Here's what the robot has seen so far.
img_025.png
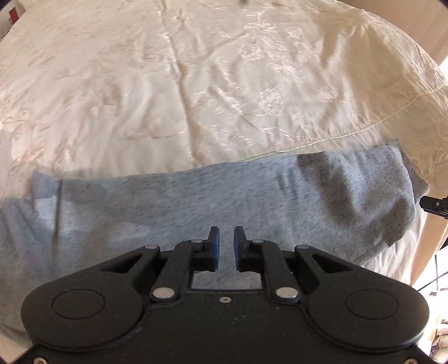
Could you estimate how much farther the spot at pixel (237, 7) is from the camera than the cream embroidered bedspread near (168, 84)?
12.6 cm

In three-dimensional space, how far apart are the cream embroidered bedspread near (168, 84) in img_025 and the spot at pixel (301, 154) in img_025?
23.2 cm

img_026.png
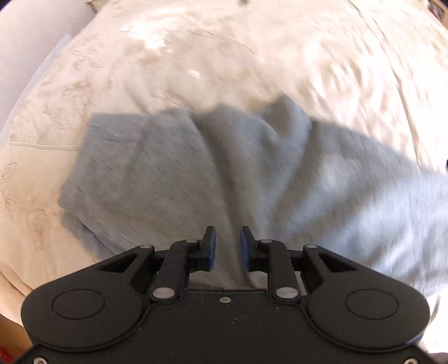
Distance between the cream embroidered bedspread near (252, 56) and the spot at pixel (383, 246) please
34.8 cm

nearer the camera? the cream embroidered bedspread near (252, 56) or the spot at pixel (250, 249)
The spot at pixel (250, 249)

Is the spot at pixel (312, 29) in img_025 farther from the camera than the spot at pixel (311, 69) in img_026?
Yes

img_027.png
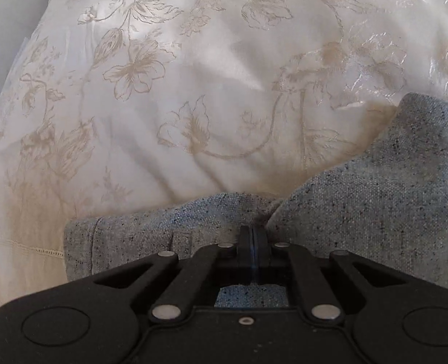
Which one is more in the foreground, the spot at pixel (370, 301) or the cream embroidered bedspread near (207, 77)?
The spot at pixel (370, 301)

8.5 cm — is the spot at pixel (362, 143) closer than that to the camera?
No

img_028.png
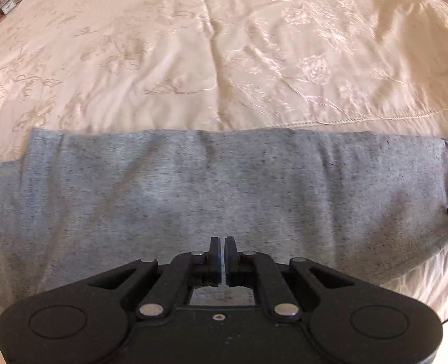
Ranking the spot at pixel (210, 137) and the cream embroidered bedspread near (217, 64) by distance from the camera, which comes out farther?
The cream embroidered bedspread near (217, 64)

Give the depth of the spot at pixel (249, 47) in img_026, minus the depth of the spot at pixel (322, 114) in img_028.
6.2 cm

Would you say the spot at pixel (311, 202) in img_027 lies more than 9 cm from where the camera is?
Yes

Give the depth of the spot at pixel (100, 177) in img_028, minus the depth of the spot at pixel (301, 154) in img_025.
-7.3 cm

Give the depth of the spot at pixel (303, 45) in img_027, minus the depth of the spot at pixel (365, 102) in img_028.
-8.5 cm

